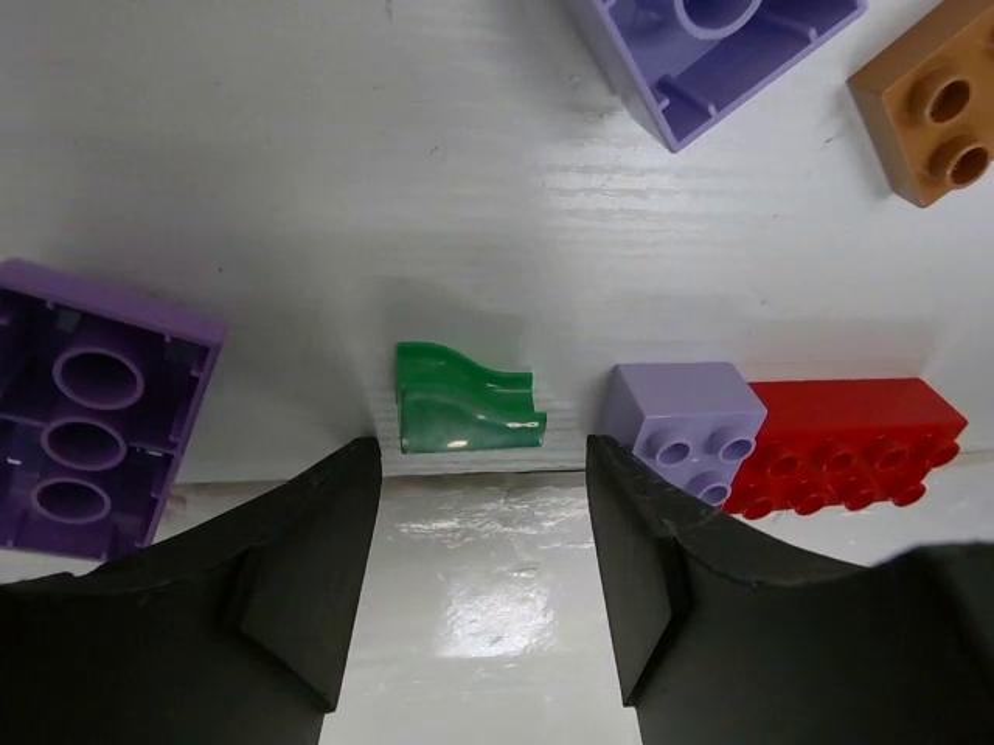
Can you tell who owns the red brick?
No, I can't tell who owns it just by looking.
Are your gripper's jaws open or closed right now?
They're open.
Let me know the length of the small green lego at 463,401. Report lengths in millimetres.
31 millimeters
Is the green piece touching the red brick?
No, the green piece is sitting apart from the red brick.
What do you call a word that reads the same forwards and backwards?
A palindrome
